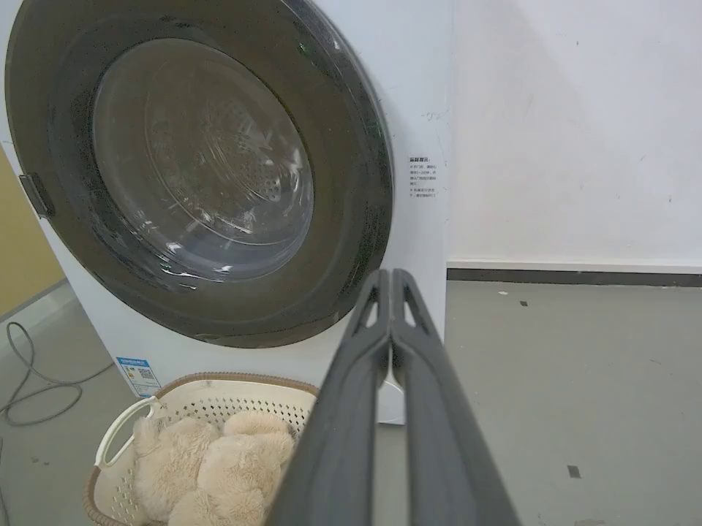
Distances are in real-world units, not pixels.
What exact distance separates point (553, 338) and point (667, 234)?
41.4 cm

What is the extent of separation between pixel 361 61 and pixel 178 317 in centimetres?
43.8

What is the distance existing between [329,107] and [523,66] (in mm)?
595

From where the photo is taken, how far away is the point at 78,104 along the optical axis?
45.0cm

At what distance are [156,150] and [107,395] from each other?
23.70 inches

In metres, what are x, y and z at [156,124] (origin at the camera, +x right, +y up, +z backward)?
(-0.254, 0.181, -0.484)

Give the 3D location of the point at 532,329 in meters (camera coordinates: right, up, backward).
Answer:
(0.436, -0.161, -0.827)

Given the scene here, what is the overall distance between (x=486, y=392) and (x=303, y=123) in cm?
60.2

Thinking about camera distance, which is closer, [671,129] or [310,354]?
[310,354]

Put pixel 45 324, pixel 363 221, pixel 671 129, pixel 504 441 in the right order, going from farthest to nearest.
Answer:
pixel 45 324, pixel 671 129, pixel 504 441, pixel 363 221

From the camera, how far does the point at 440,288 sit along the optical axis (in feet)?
1.516

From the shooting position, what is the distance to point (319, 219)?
1.430ft

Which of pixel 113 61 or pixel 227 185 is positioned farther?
pixel 227 185

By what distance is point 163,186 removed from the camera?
53.6 centimetres

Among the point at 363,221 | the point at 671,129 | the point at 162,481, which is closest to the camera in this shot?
the point at 363,221

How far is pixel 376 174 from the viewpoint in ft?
1.197

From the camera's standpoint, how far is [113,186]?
519 millimetres

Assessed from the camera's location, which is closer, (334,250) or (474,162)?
(334,250)

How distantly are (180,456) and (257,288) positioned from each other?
0.854ft

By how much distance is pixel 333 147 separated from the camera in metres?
0.379

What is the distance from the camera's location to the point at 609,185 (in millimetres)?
798

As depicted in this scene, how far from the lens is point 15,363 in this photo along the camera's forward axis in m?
0.955

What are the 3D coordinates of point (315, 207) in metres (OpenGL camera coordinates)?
(-0.042, 0.066, -0.432)
